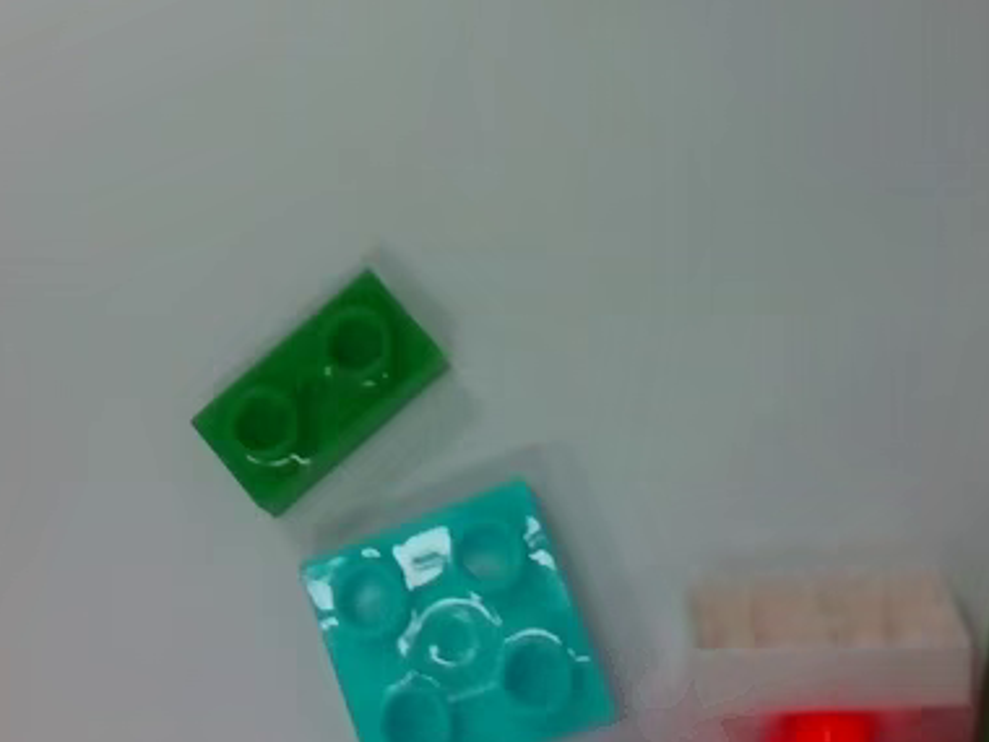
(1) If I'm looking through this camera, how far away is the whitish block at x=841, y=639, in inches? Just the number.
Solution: 7.6
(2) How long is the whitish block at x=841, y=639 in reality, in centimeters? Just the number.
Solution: 3.2
